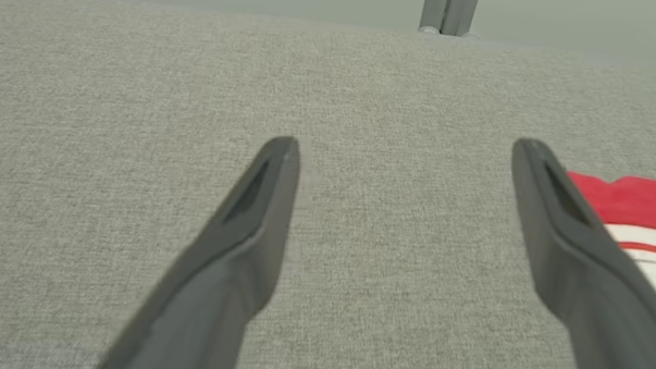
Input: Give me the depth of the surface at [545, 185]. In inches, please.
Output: 3.4
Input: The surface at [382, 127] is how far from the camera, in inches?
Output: 11.9
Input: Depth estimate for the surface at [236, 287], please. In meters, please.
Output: 0.080
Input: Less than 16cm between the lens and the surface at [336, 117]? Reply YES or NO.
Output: NO.
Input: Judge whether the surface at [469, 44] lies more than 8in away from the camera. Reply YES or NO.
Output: YES.
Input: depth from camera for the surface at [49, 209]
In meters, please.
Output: 0.241
